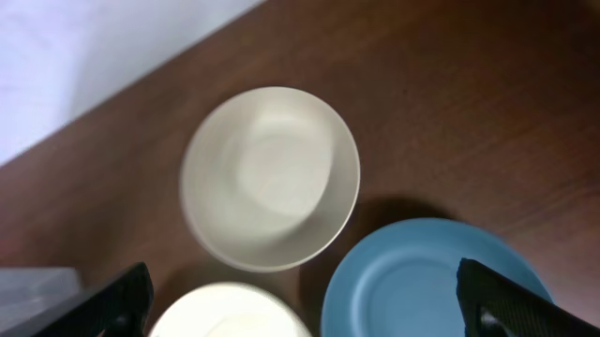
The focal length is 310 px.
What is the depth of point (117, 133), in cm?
45.5
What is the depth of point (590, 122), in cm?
31.6
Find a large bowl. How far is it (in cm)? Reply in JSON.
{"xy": [272, 168], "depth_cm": 38.7}
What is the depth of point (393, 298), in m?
0.323
